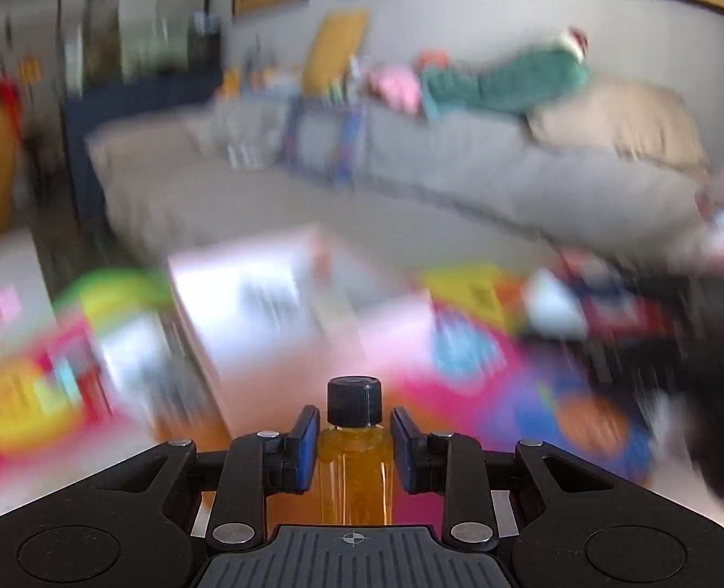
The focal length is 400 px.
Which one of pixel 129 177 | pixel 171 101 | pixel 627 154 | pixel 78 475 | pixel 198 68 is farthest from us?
pixel 198 68

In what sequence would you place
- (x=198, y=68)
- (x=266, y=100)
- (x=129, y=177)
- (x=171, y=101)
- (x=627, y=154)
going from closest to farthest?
(x=627, y=154)
(x=129, y=177)
(x=266, y=100)
(x=171, y=101)
(x=198, y=68)

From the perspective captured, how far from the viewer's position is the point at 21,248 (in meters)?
0.925

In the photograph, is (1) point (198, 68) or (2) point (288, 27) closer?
(2) point (288, 27)

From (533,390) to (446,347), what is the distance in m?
0.100

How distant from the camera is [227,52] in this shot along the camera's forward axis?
2.041 meters

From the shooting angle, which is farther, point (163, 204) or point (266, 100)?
point (266, 100)

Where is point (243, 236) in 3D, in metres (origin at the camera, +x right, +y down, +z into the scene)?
(-0.270, -0.133, 0.895)

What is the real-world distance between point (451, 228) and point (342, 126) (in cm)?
59.0

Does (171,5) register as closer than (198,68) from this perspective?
No

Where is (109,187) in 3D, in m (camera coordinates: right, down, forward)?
(-1.181, -0.524, 1.594)

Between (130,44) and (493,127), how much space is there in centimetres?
213.3

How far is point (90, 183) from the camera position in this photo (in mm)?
1740

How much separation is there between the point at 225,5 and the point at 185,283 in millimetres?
2408

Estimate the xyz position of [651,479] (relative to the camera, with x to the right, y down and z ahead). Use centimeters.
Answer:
(23.9, 14.6, 24.1)

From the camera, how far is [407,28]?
1.248 m

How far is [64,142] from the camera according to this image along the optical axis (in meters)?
1.624

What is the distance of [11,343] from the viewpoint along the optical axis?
1.779ft

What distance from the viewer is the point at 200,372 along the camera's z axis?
1.002 feet

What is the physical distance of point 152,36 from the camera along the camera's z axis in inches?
72.42

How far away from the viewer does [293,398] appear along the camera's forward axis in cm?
29.8

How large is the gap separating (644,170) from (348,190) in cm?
82.1

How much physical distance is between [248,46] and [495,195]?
1.732 meters
